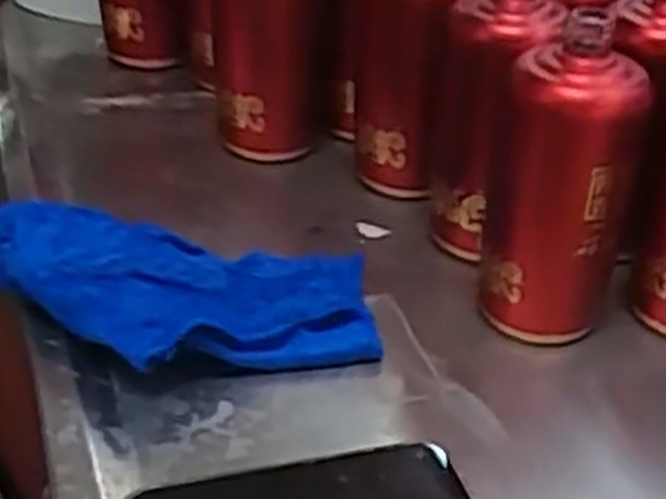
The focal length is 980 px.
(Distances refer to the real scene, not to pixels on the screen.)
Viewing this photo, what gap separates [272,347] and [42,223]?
152 mm

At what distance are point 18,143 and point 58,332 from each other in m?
0.230

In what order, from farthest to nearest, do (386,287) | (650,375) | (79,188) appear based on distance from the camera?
(79,188)
(386,287)
(650,375)

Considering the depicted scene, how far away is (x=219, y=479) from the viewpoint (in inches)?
18.40

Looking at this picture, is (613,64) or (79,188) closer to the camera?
(613,64)

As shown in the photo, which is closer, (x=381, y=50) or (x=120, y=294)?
(x=120, y=294)

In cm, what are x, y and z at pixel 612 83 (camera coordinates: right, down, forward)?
(14.5, -8.6, 50.6)

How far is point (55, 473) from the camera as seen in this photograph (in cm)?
46.5

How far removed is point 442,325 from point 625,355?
4.42 inches

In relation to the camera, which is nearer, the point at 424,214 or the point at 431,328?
the point at 431,328

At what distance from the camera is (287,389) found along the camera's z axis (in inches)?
21.03

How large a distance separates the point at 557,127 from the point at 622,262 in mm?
158

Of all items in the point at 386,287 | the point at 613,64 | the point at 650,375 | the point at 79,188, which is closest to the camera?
the point at 613,64

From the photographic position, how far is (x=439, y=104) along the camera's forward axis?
627 mm

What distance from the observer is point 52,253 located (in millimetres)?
561

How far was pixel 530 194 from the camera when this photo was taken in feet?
1.868

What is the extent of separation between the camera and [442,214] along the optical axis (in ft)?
2.106

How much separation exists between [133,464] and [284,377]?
9.8 cm

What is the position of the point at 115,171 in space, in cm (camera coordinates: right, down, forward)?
(-15.1, -5.3, 72.1)

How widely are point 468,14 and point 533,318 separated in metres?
0.181

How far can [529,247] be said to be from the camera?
1.923ft

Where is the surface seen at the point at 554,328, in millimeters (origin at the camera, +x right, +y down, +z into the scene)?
(131, 47, 569)

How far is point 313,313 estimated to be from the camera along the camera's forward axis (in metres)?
0.566
